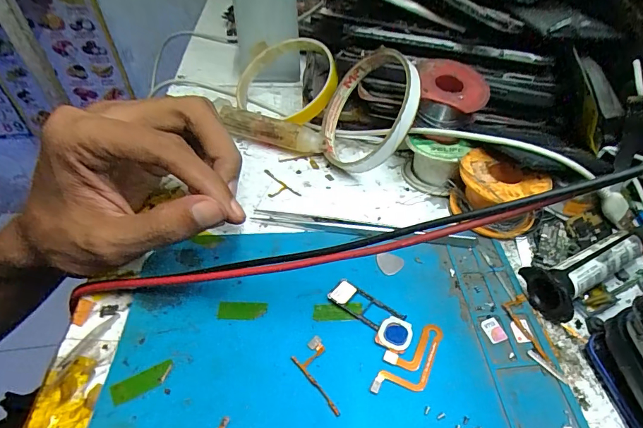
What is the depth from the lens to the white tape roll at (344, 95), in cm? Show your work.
Edges: (402, 54), (339, 168)
Physical size across the view ≈ 8.7 cm
Size in the image = √((402 - 339)² + (168 - 54)²) = 130 px
Focal length ≈ 390 px
Depth = focal length × physical size / size in the image = 390 × 8.7 / 130 = 26.1 cm
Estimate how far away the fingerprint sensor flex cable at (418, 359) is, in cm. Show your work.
Edges: (370, 392), (439, 327)
Physical size across the view ≈ 4.3 cm
Size in the image = √((439 - 370)² + (392 - 327)²) = 95 px
Depth = focal length × physical size / size in the image = 390 × 4.3 / 95 = 17.7 cm
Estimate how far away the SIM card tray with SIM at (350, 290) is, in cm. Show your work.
Edges: (340, 281), (404, 320)
Physical size across the view ≈ 3.7 cm
Size in the image = √((404 - 340)² + (320 - 281)²) = 75 px
Depth = focal length × physical size / size in the image = 390 × 3.7 / 75 = 19.2 cm
